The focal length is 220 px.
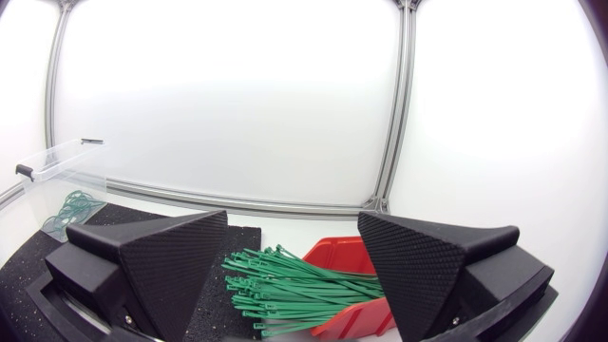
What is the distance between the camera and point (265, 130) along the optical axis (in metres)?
0.59

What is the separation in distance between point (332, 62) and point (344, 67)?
3.9 cm

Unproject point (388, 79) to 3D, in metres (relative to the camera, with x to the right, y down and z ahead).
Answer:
(0.282, -0.246, 0.580)

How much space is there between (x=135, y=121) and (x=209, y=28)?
1.171 ft

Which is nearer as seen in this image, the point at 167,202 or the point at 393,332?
the point at 393,332

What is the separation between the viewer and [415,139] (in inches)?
21.22

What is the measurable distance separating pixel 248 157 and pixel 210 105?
0.18 meters

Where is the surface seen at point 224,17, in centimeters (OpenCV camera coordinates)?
(-19.5, -39.5, 48.0)

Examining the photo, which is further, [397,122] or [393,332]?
[397,122]

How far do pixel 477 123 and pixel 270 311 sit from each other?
49.4 cm

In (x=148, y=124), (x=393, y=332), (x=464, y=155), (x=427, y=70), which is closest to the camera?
(x=393, y=332)

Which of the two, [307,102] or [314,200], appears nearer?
[307,102]

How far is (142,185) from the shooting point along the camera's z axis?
56.6 centimetres

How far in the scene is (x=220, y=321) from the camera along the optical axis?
24.5 centimetres

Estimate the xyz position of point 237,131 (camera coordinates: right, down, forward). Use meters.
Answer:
(-0.160, -0.079, 0.578)

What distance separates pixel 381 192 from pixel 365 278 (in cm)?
35.8

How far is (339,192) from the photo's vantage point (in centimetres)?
66.5

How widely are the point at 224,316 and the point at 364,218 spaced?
30.2 cm

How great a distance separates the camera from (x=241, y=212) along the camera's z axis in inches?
23.58

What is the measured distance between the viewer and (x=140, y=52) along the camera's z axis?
0.47 m

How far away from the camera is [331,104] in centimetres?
58.6

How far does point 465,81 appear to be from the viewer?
0.35 meters

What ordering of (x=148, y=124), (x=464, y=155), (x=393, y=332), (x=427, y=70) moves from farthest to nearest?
(x=148, y=124) → (x=427, y=70) → (x=464, y=155) → (x=393, y=332)
